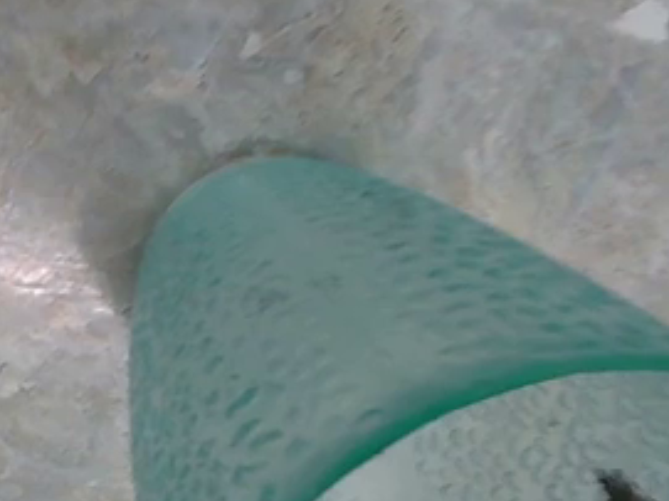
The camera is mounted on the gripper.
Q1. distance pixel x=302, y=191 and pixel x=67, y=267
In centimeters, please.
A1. ~4.9cm.

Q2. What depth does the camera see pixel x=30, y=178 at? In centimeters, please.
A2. ~16.5cm.

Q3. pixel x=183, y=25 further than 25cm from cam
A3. No.

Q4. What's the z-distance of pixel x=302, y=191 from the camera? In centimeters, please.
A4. ~15.6cm.

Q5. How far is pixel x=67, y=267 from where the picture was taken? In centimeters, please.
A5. ~17.4cm.

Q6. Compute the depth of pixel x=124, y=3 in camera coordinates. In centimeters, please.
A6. ~15.8cm.

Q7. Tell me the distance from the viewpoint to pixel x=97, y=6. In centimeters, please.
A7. ~15.7cm.

